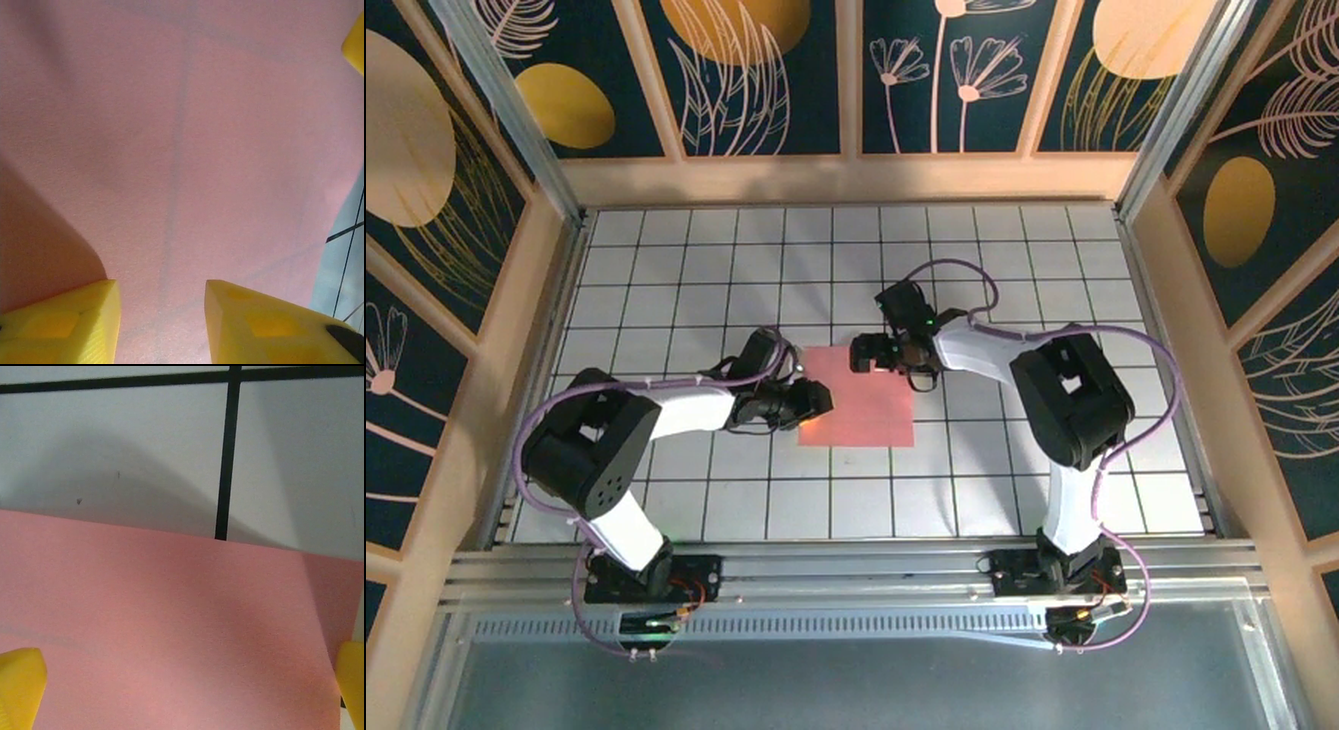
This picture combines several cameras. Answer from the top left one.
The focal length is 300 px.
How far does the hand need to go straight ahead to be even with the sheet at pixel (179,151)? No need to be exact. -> Approximately 0.02 m
